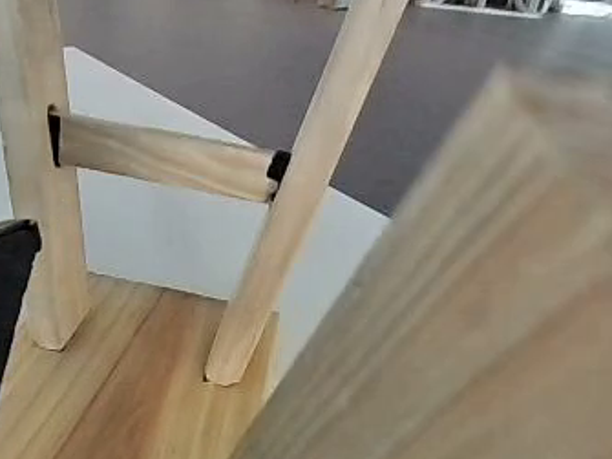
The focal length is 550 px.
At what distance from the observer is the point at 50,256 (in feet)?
0.804

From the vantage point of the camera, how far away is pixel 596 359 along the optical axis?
0.081m

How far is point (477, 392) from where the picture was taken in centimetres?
9.8

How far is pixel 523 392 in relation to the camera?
9.0 centimetres

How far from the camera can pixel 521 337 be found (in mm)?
94

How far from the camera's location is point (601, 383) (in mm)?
79

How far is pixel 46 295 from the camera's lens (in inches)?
10.04

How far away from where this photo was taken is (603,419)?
0.076 meters
